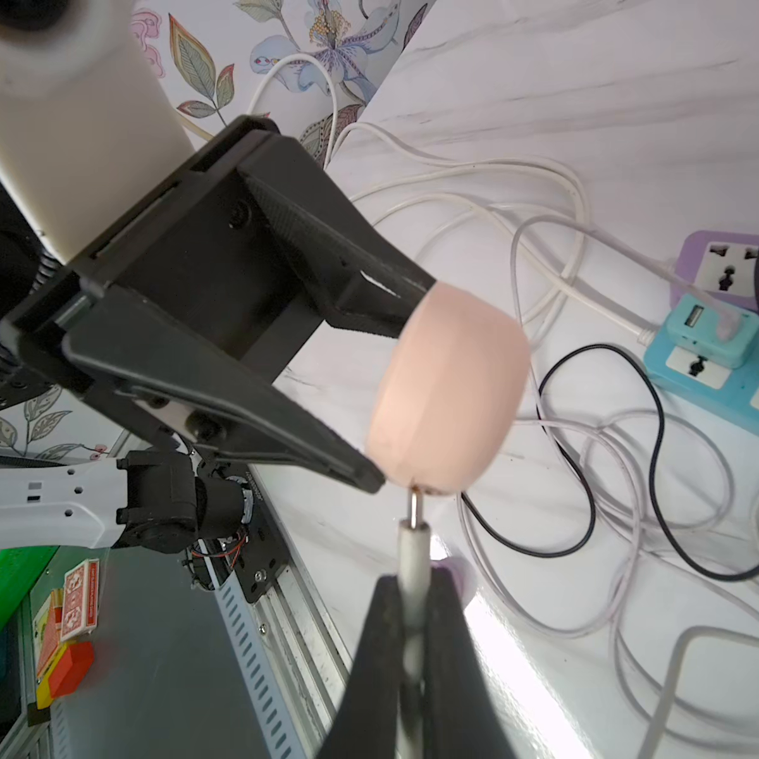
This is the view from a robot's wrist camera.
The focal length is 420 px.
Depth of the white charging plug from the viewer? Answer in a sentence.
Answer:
The scene depth at the white charging plug is 83 mm.
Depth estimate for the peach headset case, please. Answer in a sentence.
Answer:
From the viewpoint of this photo, the peach headset case is 83 mm away.
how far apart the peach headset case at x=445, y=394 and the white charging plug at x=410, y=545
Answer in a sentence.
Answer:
The distance separating the peach headset case and the white charging plug is roughly 29 mm.
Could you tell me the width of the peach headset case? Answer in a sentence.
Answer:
To fit around the peach headset case, the fingers should spread 28 mm.
